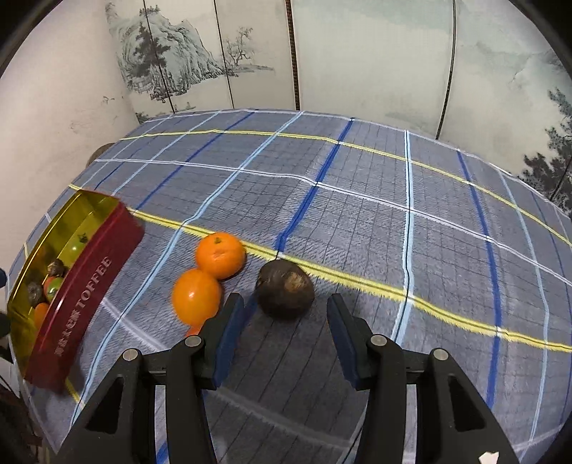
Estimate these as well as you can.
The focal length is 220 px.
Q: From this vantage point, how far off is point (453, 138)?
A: Maybe 486 millimeters.
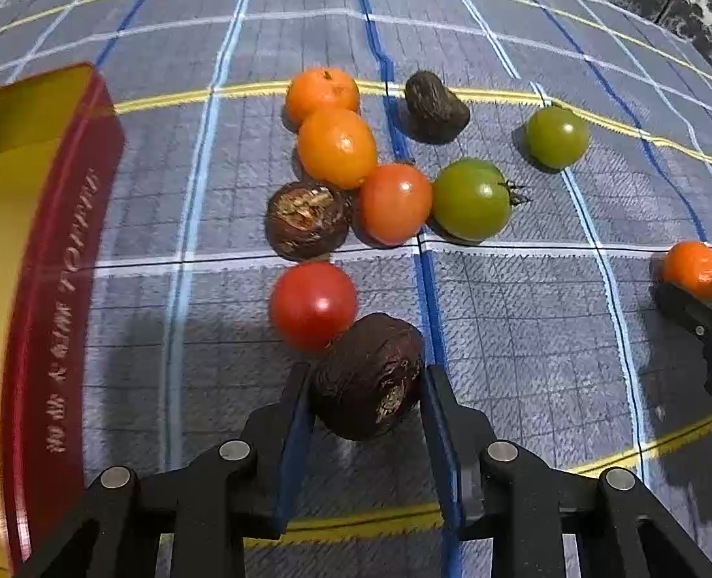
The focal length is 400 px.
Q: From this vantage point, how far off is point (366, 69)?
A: Maybe 224 millimeters.
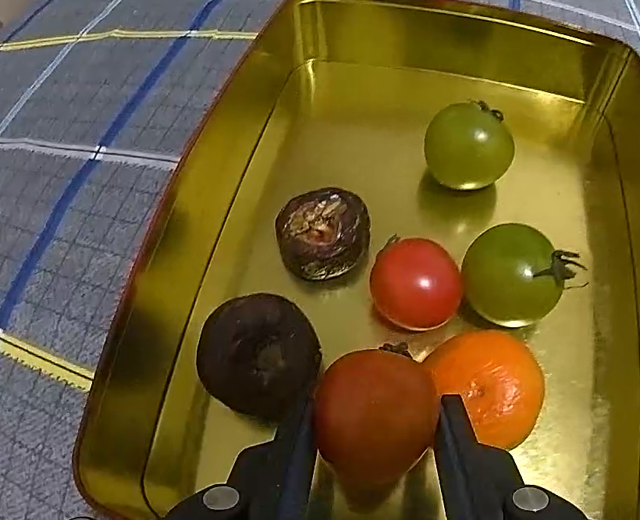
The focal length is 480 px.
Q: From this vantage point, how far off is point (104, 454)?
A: Maybe 119 millimeters.
